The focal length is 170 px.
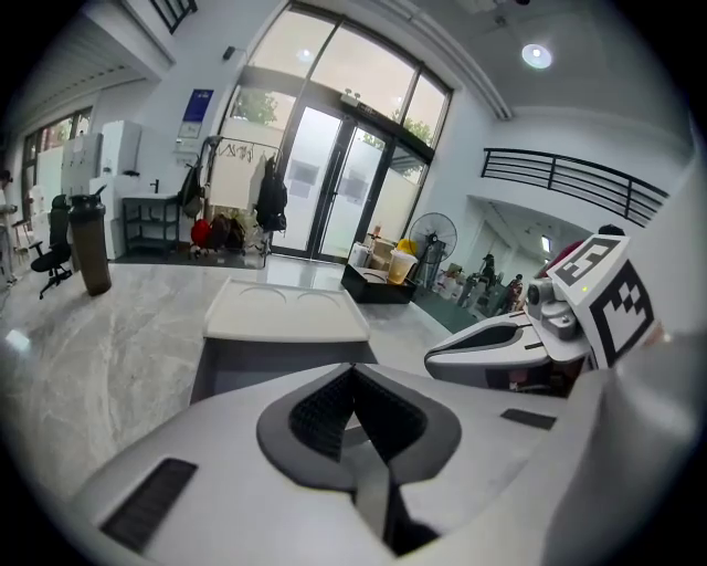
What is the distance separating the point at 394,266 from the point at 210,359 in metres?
0.540

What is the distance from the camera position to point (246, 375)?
191 mm

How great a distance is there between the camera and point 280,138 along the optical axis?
5.799ft

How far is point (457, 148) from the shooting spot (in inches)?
95.66

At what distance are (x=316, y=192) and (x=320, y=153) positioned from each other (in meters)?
0.606

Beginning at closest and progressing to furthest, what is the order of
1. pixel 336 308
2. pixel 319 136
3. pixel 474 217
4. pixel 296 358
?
pixel 296 358 < pixel 336 308 < pixel 319 136 < pixel 474 217

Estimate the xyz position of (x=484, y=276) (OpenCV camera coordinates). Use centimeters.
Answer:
(336.6, -15.5, 359.0)

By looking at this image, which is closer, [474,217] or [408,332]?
[408,332]

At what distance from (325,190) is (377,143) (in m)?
1.197

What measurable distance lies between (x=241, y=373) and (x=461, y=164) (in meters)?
4.259

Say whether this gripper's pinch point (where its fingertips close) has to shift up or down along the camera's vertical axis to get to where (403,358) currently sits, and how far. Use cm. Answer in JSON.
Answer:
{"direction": "down", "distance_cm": 11.2}

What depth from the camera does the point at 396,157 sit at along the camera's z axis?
2.473 m

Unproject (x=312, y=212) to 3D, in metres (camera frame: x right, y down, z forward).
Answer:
(-0.623, -1.109, 2.483)

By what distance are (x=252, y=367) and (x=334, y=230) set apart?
274.3cm

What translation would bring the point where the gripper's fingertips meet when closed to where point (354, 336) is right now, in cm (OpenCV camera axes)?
(-0.4, 3.0, 14.1)

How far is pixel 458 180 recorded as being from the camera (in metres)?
2.787

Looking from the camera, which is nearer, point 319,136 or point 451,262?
point 319,136

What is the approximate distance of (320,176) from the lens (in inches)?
88.62

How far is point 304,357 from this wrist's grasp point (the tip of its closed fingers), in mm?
168

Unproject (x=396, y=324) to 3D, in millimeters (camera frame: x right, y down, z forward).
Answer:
(126, 118, 460)

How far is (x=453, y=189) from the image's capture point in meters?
2.847

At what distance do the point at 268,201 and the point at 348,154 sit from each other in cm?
146.6

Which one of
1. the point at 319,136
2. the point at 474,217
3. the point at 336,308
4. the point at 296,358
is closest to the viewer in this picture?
the point at 296,358

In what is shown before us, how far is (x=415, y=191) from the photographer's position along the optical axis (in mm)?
2927

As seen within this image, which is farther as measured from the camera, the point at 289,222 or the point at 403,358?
the point at 289,222

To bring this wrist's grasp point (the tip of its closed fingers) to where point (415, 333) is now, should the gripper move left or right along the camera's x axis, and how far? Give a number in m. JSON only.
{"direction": "right", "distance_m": 0.175}

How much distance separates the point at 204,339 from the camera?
158 mm
